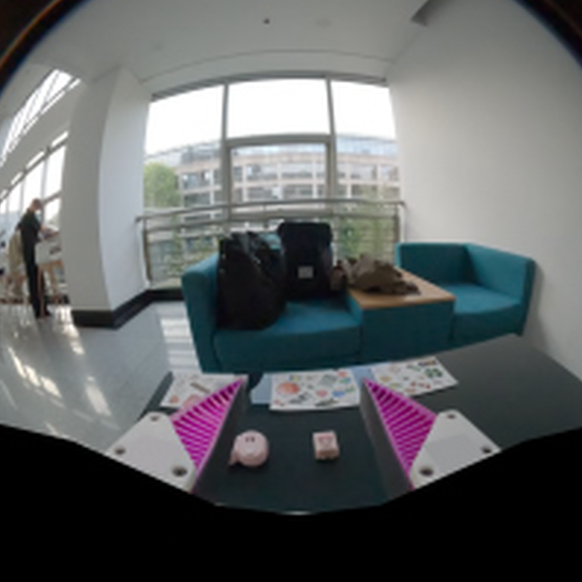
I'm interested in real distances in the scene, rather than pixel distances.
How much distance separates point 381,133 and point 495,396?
10.377 ft

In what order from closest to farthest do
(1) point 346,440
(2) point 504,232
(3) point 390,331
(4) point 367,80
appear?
(1) point 346,440 → (3) point 390,331 → (2) point 504,232 → (4) point 367,80

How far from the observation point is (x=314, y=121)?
2587 mm

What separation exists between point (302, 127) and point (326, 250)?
2.117 metres

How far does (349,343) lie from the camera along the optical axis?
3.282ft

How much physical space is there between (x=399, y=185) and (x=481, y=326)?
91.45 inches

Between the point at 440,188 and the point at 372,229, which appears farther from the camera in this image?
the point at 372,229

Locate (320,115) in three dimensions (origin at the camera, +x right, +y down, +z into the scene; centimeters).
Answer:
(34.0, -212.8, 256.2)

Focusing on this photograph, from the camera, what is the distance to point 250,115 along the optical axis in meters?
2.551

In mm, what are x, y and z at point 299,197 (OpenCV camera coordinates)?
(100, -1108, 2897)

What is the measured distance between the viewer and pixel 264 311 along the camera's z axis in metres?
1.019

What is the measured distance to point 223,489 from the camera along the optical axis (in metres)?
0.312

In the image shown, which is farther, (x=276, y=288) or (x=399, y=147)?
(x=399, y=147)

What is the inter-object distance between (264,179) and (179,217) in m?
1.122

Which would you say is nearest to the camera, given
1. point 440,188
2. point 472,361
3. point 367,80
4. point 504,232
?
point 472,361

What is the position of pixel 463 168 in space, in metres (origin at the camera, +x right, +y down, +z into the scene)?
(1.368, -0.969, 1.506)

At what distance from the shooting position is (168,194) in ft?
9.155

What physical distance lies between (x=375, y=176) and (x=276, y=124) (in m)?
1.369

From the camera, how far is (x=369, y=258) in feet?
3.601

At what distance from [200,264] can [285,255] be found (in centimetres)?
49.5

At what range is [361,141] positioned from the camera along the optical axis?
2640mm

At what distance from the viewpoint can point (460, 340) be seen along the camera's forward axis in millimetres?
1019

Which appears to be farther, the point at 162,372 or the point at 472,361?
the point at 162,372
